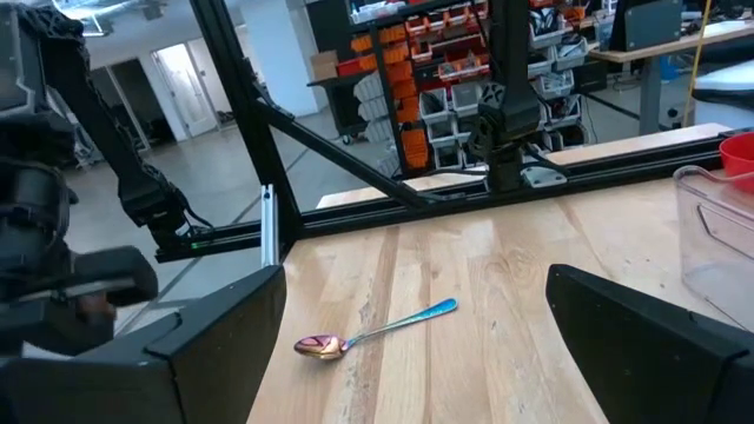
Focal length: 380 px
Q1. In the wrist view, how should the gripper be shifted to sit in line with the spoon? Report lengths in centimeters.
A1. 6.3 cm to the left, then 20.2 cm down

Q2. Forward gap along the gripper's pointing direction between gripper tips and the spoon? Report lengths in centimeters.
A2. 20.8 cm

